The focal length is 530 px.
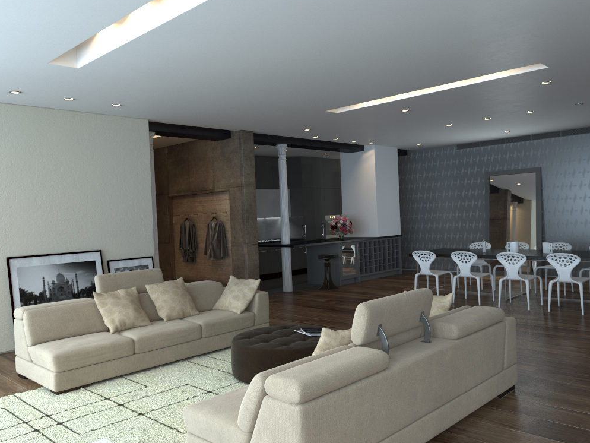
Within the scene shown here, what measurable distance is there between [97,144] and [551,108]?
6848 mm

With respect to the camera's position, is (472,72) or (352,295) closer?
(472,72)

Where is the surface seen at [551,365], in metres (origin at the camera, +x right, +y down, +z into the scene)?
(2.38, 1.34, 4.91)

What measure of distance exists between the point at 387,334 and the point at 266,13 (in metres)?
2.46

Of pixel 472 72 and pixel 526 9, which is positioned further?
pixel 472 72

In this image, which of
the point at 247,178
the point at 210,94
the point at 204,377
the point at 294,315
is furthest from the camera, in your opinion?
the point at 247,178

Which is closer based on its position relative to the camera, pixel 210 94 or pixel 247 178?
pixel 210 94

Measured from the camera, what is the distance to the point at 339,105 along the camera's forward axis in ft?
24.0

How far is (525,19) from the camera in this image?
427 cm

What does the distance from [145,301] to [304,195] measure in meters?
7.98

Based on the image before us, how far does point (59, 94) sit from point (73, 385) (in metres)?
3.31

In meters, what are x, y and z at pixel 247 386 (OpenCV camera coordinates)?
(-0.32, 1.09, 3.47)

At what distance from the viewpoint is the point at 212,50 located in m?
4.69

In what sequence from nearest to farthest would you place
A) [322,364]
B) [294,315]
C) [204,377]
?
[322,364], [204,377], [294,315]

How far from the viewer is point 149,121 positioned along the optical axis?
8.06 m

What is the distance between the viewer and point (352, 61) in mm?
5226

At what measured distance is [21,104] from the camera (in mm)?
6429

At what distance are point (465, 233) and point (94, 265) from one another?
8483mm

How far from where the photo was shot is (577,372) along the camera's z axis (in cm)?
469

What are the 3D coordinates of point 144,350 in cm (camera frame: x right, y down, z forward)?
(-147, 126, 515)

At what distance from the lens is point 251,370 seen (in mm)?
4573

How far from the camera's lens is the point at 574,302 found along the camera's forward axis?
799 centimetres

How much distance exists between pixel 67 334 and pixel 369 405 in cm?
348
